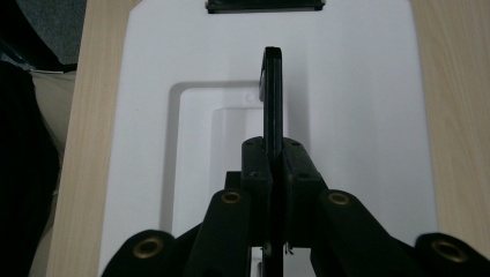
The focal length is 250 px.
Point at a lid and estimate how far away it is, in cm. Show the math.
Position in the image: (359, 115)
Opposite edges: (113, 136), (424, 109)
Span in the image = sqrt((424 - 113)**2 + (136 - 109)**2) = 312 px
Physical span ~ 15.7 cm
Distance = focal length * physical span / span in the image = 250 * 15.7 / 312 = 12.6 cm
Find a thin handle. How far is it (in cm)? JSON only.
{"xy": [272, 87], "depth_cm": 9.3}
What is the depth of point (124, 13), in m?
0.36
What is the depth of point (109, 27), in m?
0.35
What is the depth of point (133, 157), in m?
0.13
